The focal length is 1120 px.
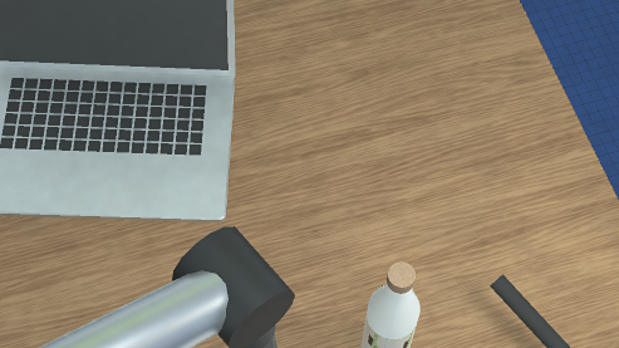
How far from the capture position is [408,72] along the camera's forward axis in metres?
1.606

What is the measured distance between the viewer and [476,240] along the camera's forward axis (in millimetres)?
1478

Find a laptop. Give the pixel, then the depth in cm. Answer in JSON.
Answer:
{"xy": [101, 76], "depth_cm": 157.5}

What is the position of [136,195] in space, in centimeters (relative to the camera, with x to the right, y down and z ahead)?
(-22.6, 2.8, 148.6)

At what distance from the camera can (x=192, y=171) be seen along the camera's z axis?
150.5 cm

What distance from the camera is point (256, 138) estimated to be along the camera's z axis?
154.6 centimetres

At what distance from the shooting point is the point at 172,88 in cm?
156.7

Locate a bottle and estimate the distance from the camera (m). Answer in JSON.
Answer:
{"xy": [391, 320], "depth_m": 1.254}

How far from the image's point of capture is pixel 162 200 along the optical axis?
1.483m

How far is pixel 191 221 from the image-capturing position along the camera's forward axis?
147.9 cm

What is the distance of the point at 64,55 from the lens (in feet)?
5.132

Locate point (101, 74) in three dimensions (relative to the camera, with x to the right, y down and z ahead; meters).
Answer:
(-0.286, -0.136, 1.576)
